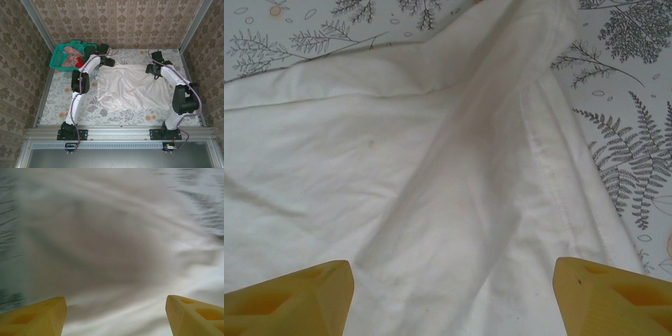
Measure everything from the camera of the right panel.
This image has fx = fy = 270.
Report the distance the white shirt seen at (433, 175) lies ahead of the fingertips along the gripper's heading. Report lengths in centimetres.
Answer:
around 11.2 centimetres
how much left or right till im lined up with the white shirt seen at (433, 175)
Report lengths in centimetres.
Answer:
left by 1.2 centimetres
